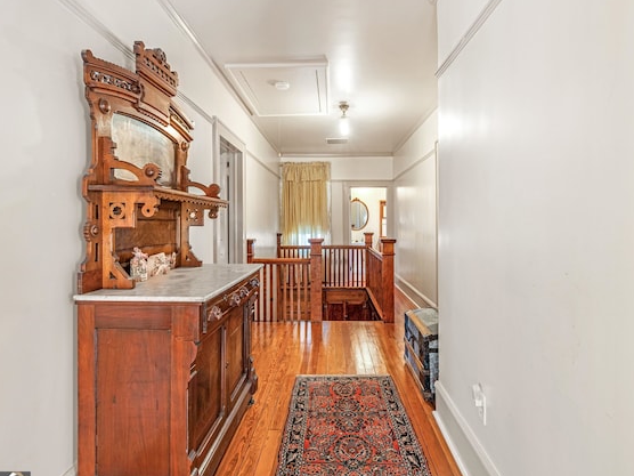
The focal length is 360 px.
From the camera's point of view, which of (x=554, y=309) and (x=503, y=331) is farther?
(x=503, y=331)

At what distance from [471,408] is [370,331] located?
246cm

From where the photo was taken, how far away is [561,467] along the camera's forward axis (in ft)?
3.51

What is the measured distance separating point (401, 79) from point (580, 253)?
3183 millimetres

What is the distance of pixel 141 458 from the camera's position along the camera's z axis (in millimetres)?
1549

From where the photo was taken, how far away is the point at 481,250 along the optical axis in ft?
5.42

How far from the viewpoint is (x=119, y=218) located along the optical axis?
1.63 m

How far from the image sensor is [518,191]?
131cm

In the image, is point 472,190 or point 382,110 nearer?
point 472,190

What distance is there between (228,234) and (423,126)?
3.17 m

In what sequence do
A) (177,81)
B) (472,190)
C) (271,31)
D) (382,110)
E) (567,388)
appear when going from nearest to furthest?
(567,388) → (472,190) → (177,81) → (271,31) → (382,110)

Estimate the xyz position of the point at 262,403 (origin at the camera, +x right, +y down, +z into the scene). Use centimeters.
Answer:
(-39, 118, 259)

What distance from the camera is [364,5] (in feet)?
7.83

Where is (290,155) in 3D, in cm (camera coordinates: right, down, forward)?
(-58, -176, 756)

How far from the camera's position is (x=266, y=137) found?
602 cm

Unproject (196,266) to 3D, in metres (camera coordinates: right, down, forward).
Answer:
(-0.85, 0.20, 2.52)

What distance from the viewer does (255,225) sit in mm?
5312

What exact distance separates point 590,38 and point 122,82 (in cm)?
188

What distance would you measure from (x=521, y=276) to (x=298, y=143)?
5.72 metres

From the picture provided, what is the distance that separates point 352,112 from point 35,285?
13.8ft

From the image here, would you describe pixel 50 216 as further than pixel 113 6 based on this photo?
No

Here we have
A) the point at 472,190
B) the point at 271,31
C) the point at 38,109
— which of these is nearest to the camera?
the point at 38,109

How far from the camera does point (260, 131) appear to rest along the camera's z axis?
18.4ft
